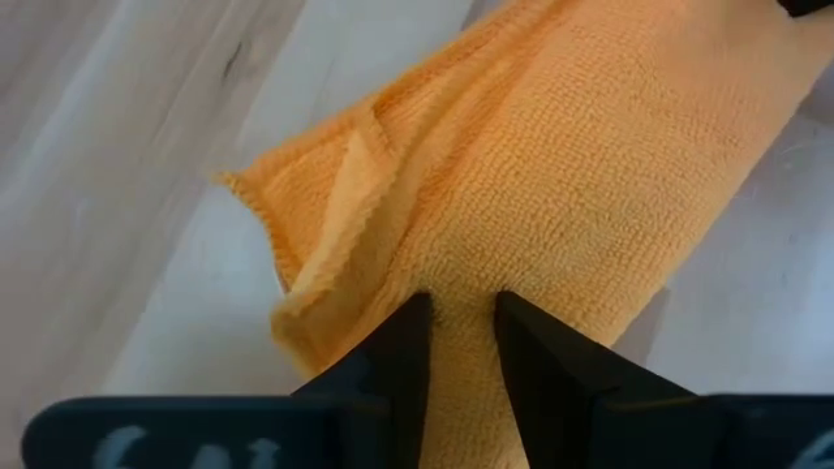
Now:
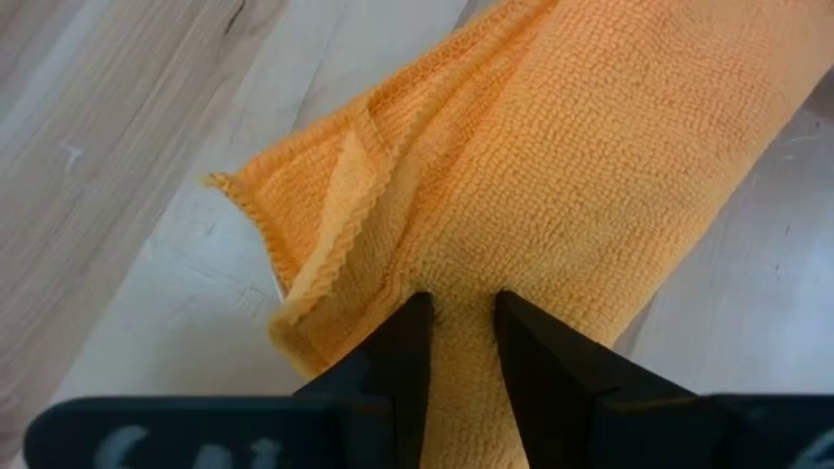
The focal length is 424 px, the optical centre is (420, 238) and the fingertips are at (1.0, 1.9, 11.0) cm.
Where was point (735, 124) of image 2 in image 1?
[730, 132]
